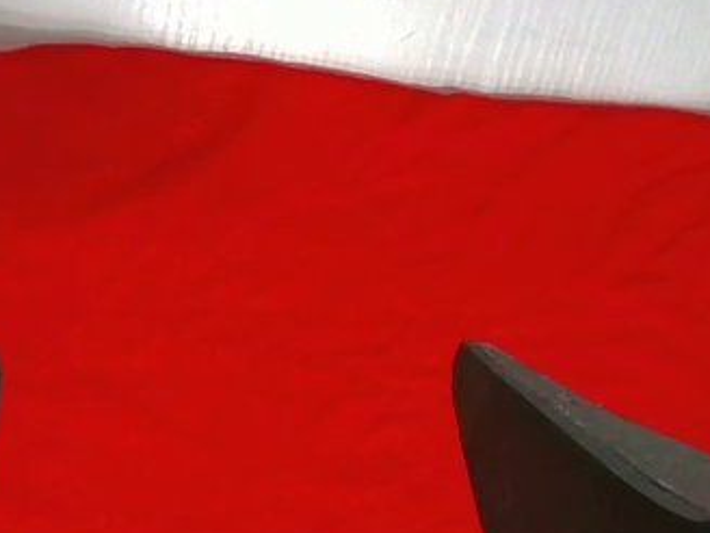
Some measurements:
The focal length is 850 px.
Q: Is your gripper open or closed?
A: It looks open
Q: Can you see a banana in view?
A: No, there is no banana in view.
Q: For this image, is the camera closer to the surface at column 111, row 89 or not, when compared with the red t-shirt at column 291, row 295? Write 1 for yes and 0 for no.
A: 1
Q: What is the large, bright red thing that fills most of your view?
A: A piece of red fabric
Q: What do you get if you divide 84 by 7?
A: Dividing 84 by 7 gives 12.
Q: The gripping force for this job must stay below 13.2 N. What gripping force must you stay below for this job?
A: I must stay below a gripping force of 13.2 N.
